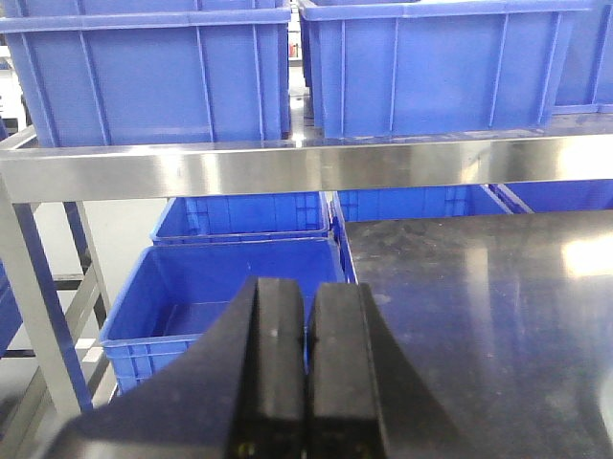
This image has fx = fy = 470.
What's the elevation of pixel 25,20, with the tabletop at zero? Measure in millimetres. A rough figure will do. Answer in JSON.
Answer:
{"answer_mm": 263}
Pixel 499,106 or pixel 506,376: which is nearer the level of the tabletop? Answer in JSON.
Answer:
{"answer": "pixel 506,376"}
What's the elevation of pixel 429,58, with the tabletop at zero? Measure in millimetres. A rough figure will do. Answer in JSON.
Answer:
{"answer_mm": 190}
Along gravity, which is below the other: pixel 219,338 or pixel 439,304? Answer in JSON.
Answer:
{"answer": "pixel 439,304"}
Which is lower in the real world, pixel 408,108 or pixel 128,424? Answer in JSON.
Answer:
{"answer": "pixel 408,108"}
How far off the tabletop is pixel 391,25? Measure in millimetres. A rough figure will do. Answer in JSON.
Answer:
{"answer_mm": 232}
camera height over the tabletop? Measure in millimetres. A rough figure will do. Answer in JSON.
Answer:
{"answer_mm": 287}
